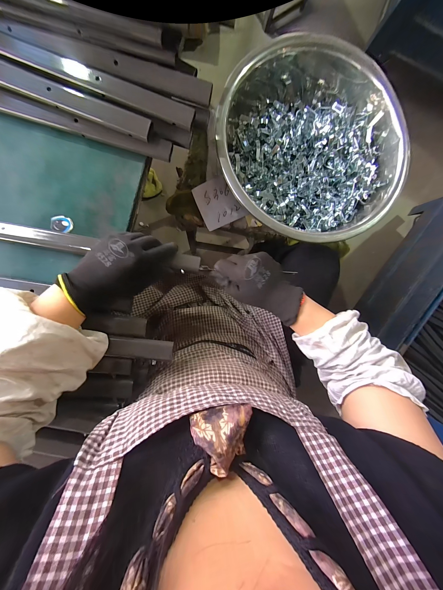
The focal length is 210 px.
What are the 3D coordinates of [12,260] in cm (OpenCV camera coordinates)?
(-31.4, -5.1, 30.9)

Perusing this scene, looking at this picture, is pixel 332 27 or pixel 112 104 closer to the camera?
pixel 112 104

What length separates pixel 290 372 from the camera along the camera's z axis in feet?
1.420

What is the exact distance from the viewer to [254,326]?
0.448m

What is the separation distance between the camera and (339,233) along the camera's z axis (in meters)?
0.389

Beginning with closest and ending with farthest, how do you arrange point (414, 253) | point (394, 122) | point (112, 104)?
point (112, 104), point (394, 122), point (414, 253)

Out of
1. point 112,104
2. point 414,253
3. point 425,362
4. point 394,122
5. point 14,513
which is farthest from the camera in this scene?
point 425,362

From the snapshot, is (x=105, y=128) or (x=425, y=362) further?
(x=425, y=362)

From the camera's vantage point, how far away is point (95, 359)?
28.9 cm

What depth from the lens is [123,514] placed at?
0.483ft

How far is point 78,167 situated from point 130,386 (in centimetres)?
34.7

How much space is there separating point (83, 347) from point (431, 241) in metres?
1.292

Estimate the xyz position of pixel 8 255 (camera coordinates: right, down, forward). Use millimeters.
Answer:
(-318, -58, 307)

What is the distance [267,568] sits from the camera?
0.444 feet

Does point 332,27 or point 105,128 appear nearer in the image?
point 105,128

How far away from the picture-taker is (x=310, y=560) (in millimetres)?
135

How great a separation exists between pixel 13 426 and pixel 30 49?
0.490 m

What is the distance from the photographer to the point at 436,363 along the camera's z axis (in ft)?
3.326

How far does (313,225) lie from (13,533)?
557mm

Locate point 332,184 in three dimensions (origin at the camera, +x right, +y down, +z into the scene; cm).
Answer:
(23.9, -23.7, 44.2)

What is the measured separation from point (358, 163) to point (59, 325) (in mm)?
585

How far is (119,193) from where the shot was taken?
0.328 meters

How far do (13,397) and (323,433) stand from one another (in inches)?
12.49
